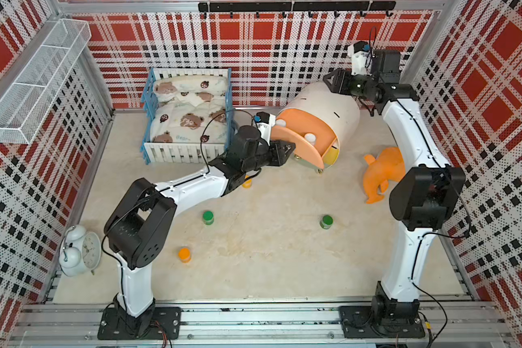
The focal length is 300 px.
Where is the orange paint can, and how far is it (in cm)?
(185, 256), 83.2 cm
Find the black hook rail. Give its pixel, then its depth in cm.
(204, 8), 89.7 cm
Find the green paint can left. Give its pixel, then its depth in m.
(207, 217), 0.902 m
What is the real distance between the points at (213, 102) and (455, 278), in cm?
92.2
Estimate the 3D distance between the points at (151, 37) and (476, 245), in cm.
118.9
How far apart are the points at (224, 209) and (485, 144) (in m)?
0.76
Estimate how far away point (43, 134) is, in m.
0.87
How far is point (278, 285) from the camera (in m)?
0.81
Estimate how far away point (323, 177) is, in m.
1.03
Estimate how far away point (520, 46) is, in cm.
69.8
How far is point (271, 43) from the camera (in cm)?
106.1
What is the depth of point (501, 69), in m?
0.75
